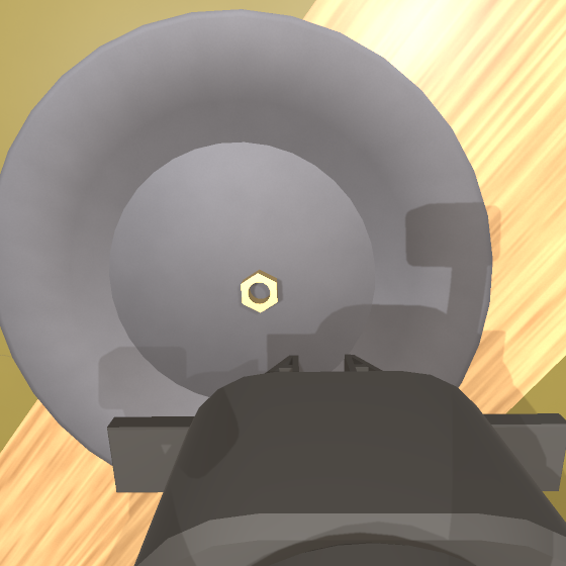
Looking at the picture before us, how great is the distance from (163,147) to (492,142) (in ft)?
0.565

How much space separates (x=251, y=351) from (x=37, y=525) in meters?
0.197

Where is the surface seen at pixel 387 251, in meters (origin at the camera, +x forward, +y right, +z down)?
(0.234, 0.057, -0.017)

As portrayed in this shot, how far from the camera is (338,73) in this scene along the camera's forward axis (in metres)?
0.202

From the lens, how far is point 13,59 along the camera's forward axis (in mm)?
224

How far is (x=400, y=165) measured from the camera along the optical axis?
21.6cm

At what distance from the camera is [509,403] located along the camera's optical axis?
0.260 metres

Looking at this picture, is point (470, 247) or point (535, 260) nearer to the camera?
point (470, 247)

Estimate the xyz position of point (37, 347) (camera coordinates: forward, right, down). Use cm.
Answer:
(24.0, -13.6, 3.6)

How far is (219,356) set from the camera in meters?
0.254

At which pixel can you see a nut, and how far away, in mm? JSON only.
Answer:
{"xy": [255, 301], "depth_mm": 238}

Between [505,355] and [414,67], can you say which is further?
[505,355]

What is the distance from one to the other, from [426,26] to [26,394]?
0.309m

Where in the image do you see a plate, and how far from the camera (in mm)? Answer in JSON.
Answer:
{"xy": [222, 199], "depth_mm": 233}

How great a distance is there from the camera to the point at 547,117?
0.222 meters

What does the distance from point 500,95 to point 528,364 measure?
0.151 meters

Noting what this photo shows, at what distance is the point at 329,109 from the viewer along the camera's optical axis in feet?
0.696

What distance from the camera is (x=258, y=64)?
0.671 feet
